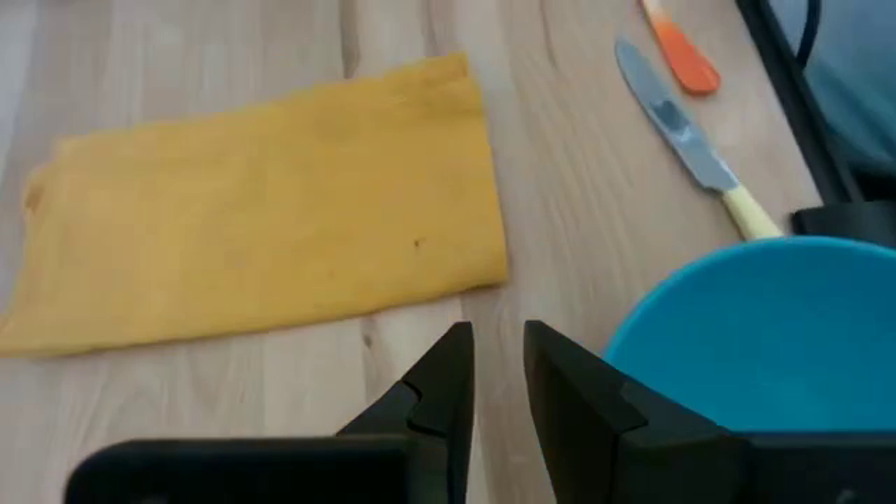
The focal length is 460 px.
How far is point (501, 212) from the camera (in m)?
0.229
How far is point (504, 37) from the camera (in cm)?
26.1
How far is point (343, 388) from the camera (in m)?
0.207
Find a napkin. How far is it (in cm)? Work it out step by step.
Pixel: (266, 240)
Endpoints: (23, 265), (492, 166)
Span in the image = √((492 - 23)² + (265 - 166)²) = 479 px
True span ≈ 23.4 cm
Depth = focal length × true span / span in the image = 460 × 23.4 / 479 = 22.5 cm
